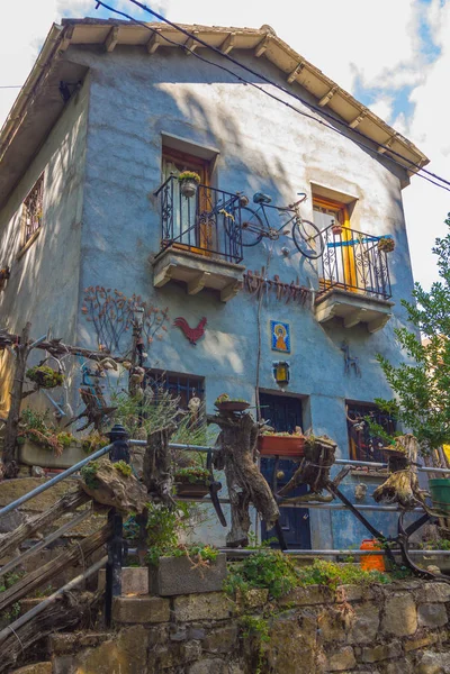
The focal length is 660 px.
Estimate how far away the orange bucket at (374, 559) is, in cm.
569.1
